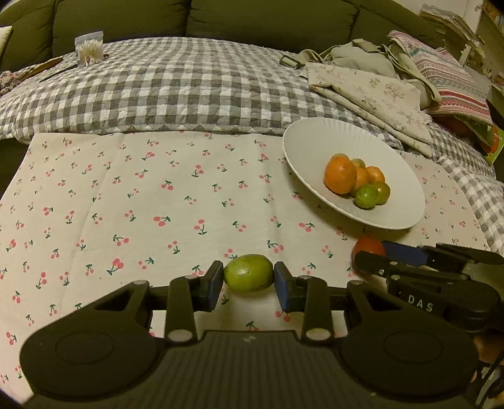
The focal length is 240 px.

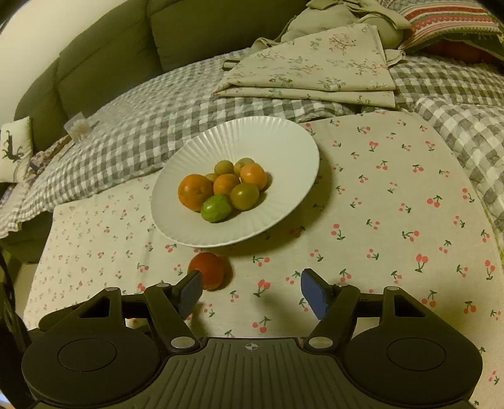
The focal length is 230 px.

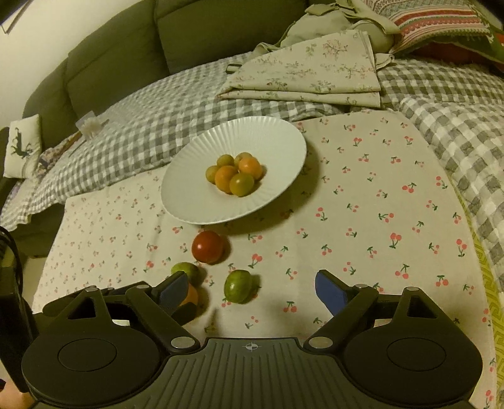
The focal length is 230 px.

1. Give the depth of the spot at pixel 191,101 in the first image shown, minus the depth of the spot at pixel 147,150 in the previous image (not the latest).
-6.9 centimetres
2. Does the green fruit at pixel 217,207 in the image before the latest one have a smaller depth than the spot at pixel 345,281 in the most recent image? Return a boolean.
False
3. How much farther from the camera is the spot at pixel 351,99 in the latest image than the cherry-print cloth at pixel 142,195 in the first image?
8.5 centimetres
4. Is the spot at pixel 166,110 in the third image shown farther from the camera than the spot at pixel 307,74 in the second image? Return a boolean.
True
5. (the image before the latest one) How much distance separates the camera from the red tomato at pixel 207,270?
21.6 centimetres
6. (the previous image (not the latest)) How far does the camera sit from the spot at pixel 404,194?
21.0 centimetres
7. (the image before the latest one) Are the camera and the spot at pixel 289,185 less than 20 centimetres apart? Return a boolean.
False
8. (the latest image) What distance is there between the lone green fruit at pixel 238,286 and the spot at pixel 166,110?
41.5 centimetres
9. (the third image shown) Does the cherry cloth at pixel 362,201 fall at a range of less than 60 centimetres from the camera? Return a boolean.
True
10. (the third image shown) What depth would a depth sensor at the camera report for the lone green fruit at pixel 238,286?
22.0 centimetres
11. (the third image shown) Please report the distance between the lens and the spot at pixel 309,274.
22.5 centimetres
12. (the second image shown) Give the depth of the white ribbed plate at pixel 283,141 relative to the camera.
28.6 centimetres
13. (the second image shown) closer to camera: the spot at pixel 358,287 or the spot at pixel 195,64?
The spot at pixel 358,287
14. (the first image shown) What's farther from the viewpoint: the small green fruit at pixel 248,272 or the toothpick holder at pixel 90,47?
The toothpick holder
